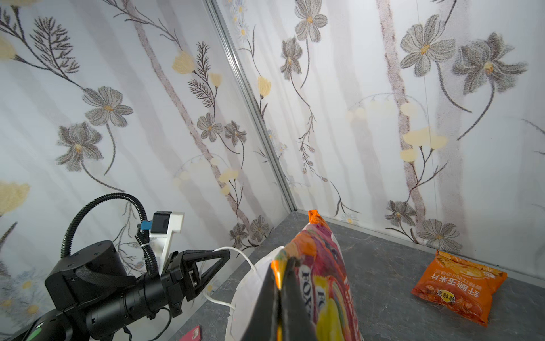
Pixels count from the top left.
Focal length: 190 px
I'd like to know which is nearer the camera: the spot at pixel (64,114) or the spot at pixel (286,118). the spot at pixel (64,114)
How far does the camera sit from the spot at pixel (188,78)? around 0.684 metres
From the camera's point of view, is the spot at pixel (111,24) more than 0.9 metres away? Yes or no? no
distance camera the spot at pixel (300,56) around 0.601 metres
